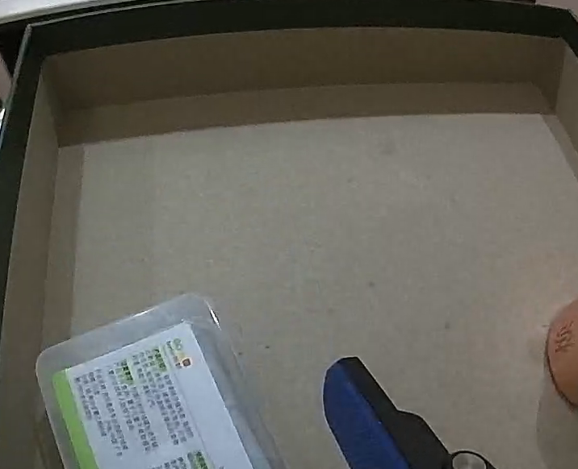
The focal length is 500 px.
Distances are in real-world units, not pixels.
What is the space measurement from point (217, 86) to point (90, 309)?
116mm

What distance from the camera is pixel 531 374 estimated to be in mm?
177

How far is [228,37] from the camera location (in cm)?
20.5

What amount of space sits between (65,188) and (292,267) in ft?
0.33

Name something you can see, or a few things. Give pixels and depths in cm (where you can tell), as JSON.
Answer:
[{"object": "large shallow box", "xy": [323, 199], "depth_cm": 20.8}, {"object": "clear plastic box", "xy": [173, 457]}]

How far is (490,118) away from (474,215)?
6.7 cm

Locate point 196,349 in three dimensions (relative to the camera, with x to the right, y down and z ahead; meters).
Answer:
(-0.025, 0.033, 0.137)

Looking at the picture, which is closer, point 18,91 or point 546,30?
point 18,91

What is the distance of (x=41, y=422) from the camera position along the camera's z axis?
0.14 meters

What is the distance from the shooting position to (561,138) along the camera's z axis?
244mm

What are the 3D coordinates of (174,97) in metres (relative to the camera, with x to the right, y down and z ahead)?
(-0.051, -0.064, 0.219)

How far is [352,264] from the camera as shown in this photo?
19.4cm

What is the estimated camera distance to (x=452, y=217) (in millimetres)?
210

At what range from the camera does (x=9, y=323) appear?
0.441 ft

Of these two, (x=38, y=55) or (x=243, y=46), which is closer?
(x=38, y=55)

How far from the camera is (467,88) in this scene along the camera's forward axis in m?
0.25

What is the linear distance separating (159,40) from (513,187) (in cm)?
17.7

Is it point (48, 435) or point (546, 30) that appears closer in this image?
point (48, 435)
